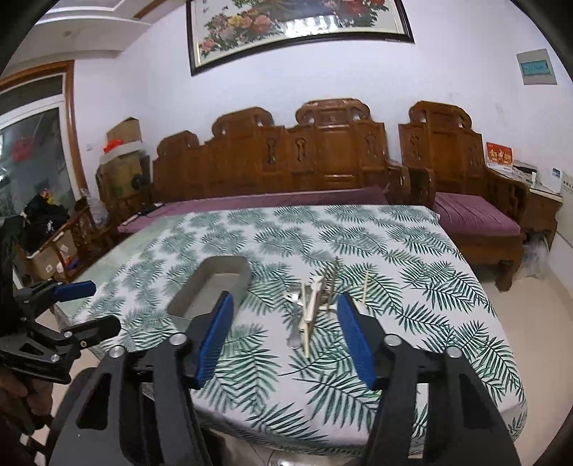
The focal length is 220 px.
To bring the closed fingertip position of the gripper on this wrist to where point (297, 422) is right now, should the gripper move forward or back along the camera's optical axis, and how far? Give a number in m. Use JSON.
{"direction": "forward", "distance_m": 0.090}

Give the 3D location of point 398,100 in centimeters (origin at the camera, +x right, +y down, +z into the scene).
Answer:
(79.0, -98.8, 115.7)

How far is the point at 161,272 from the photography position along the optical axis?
597mm

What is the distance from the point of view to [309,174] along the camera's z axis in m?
1.485

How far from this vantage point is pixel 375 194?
4.215 ft

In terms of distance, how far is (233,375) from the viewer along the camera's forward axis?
29.7 cm

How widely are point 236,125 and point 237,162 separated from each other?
0.308m

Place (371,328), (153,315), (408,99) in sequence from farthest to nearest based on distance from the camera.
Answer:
(408,99) > (153,315) > (371,328)

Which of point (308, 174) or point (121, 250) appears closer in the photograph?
point (121, 250)

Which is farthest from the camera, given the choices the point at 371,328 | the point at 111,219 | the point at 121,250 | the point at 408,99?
the point at 111,219

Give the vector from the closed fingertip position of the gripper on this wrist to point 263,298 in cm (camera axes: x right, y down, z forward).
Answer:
(-4.7, 8.3, 32.7)

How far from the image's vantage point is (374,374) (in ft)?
0.216

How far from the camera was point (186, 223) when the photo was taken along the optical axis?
3.111ft

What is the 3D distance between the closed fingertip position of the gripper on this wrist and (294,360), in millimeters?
239

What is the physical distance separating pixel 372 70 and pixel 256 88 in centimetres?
87.4

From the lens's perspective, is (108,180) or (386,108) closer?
(386,108)

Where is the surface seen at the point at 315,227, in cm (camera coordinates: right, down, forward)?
(10.1, -4.8, 72.8)

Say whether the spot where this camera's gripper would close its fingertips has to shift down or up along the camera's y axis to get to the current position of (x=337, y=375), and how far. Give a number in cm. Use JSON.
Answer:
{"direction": "down", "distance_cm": 16.2}

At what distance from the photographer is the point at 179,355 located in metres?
0.074

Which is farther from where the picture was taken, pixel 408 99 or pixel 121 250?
pixel 408 99

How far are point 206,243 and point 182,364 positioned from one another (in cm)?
70.4

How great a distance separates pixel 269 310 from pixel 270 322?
0.033 m

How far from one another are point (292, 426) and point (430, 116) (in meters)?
1.737

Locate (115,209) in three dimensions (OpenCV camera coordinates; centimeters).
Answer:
(-155.5, -29.5, 156.3)

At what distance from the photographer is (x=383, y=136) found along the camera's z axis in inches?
50.03

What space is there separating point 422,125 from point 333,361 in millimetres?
1568

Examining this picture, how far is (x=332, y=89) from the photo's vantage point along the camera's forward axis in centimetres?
126.4
